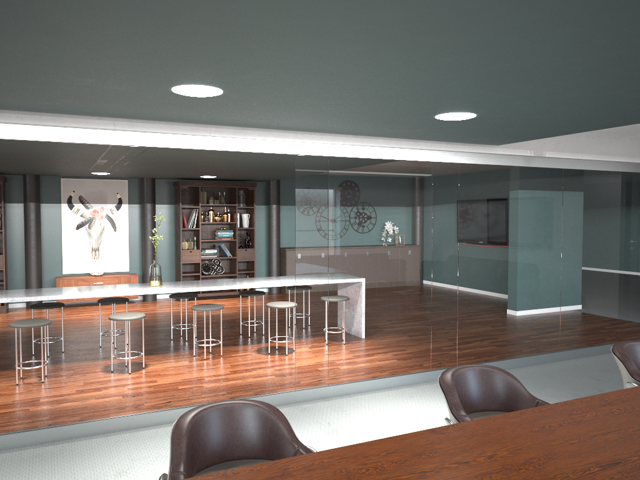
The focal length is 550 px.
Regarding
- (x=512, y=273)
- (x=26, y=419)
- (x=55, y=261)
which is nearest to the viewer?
(x=26, y=419)

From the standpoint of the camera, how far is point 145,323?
730cm

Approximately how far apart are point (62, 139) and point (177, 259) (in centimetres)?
606

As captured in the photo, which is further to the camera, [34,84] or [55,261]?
[55,261]

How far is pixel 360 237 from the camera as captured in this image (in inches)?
174

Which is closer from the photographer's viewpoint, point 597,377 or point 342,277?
point 342,277

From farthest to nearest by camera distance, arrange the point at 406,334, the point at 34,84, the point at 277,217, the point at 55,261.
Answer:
the point at 277,217
the point at 55,261
the point at 406,334
the point at 34,84

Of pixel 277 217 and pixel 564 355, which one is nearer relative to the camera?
pixel 564 355

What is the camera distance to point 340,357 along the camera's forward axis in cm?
437

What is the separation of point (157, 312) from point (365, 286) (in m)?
4.66

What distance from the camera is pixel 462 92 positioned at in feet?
8.97

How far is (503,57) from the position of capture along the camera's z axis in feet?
7.01

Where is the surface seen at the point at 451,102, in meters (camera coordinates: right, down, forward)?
(0.71, -0.74, 2.98)

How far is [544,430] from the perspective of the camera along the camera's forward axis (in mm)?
1856

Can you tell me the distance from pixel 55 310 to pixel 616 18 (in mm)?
8382

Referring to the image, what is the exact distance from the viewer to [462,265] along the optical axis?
4.87 m

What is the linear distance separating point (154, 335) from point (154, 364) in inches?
50.7

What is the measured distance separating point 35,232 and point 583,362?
7614mm

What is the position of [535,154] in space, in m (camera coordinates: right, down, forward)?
(1.98, -0.78, 5.07)

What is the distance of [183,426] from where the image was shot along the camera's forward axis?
1.81 m

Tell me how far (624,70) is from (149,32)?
1.91m

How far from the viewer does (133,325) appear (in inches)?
281

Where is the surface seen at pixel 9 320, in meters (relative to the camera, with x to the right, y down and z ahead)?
(-4.19, 1.09, 7.46)
